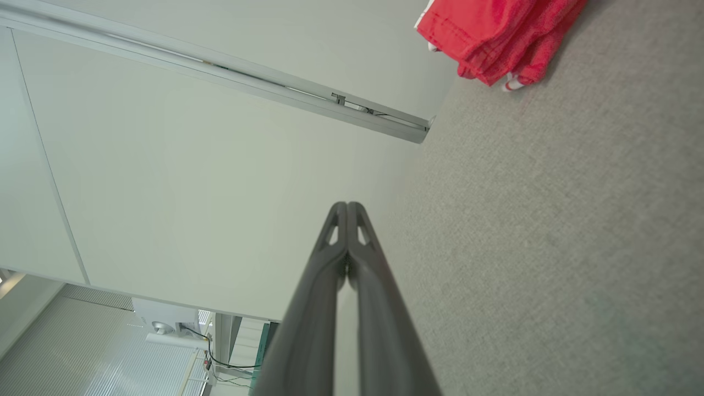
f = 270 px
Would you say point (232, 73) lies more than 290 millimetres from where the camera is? Yes
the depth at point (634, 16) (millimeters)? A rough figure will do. 141 millimetres
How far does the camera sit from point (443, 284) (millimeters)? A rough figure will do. 250 millimetres
